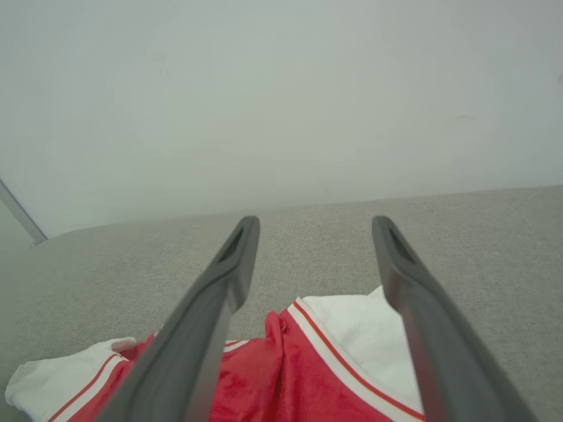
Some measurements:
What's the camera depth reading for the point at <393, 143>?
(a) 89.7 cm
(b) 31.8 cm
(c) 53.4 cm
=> c
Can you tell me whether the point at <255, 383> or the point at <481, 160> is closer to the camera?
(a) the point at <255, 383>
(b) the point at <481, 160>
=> a
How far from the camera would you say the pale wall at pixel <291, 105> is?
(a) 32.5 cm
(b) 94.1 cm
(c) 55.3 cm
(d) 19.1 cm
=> c
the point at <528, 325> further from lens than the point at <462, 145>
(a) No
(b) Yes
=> a
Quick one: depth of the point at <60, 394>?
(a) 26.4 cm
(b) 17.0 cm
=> a
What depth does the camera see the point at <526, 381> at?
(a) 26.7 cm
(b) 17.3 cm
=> b
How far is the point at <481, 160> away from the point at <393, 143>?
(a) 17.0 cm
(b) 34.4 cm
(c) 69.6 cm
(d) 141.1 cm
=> a
